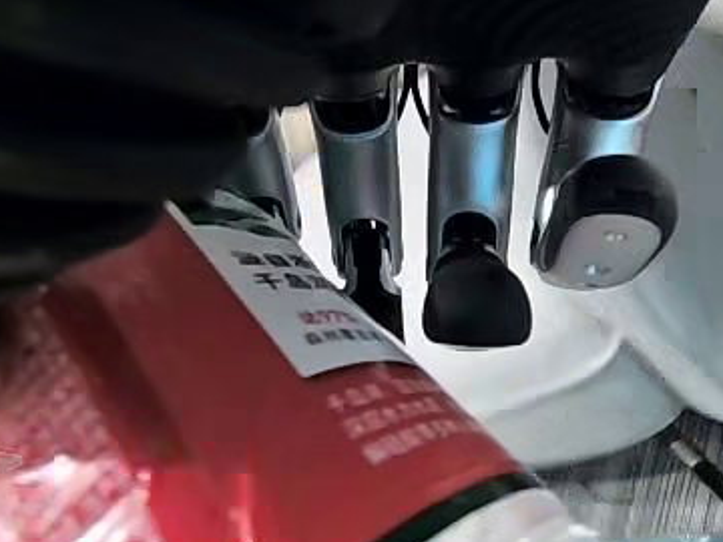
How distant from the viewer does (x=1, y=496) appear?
0.234 ft

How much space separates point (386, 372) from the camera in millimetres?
73

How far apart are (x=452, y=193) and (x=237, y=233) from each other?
0.172ft

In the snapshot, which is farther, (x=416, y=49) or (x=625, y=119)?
(x=625, y=119)

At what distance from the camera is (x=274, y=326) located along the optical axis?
7.4 centimetres

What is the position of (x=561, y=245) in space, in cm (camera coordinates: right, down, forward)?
(3.9, -0.5, 11.6)

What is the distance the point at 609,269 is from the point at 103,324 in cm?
9.5

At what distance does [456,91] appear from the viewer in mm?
107

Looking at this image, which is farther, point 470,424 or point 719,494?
point 719,494

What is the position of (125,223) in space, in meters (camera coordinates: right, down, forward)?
(-0.024, -0.005, 0.065)

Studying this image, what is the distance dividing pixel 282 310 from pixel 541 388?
41.4cm

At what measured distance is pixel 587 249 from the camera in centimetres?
11.6

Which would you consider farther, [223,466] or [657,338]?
[657,338]

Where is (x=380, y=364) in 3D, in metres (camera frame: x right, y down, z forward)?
(0.002, 0.011, 0.074)

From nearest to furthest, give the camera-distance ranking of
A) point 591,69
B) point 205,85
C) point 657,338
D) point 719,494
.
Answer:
point 205,85 < point 591,69 < point 657,338 < point 719,494

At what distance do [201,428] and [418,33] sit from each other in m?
0.048

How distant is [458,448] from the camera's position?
6.5 centimetres

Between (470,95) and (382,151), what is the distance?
0.98 inches

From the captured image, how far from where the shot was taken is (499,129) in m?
0.115

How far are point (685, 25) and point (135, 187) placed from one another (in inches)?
2.61

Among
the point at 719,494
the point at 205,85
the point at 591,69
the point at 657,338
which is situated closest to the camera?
the point at 205,85

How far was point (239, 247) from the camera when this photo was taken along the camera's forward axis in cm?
8.8

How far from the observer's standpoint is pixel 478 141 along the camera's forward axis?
0.117 m
